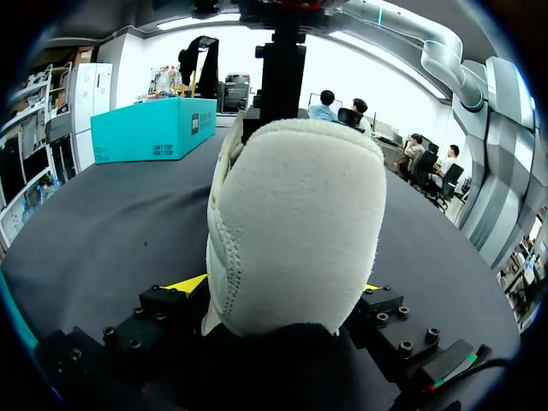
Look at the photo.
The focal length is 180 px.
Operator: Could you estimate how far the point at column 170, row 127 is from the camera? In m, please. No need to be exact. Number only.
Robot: 0.3
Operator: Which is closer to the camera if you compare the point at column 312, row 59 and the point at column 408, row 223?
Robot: point at column 408, row 223
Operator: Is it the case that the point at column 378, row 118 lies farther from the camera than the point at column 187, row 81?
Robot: yes
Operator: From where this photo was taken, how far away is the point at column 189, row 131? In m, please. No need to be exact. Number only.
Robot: 0.4
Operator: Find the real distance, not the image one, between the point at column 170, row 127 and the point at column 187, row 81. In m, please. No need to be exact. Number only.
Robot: 2.2
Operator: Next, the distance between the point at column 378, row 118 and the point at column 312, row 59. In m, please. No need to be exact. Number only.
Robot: 1.7
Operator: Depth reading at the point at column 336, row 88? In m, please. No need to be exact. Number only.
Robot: 2.5
